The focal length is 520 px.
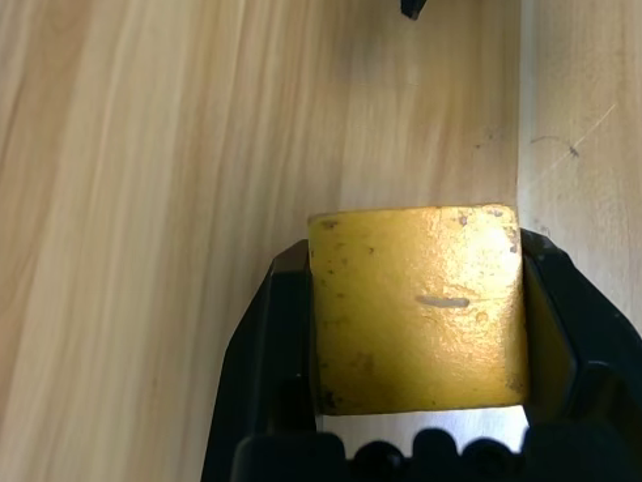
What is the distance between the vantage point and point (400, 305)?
106 mm

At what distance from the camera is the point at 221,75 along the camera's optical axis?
10.26 inches

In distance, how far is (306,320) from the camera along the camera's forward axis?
0.314 feet

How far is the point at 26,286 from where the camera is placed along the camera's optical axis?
0.251 m

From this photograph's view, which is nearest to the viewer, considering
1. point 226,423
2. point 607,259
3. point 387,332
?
point 226,423

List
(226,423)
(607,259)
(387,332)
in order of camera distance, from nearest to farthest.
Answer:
(226,423)
(387,332)
(607,259)

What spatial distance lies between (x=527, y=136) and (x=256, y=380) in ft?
0.663

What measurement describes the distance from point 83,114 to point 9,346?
118mm

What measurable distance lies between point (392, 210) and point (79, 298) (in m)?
0.194

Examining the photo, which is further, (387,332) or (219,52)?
(219,52)

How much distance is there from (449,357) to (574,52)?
0.206 m

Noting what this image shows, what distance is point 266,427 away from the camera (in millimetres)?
79

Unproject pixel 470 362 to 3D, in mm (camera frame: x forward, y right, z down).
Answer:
(103, 30, 24)

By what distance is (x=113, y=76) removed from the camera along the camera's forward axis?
26.5 cm

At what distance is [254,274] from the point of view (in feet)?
0.799

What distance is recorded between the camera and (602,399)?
82mm

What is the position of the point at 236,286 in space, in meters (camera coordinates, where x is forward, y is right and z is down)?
(0.243, -0.039, 0.021)

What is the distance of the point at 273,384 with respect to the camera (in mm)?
84

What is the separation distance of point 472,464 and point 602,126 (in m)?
0.225

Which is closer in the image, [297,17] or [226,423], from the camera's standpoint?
[226,423]

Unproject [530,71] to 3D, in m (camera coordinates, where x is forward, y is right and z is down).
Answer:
(0.245, 0.102, -0.083)

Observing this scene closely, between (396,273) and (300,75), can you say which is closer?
(396,273)

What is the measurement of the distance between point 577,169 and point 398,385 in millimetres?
178
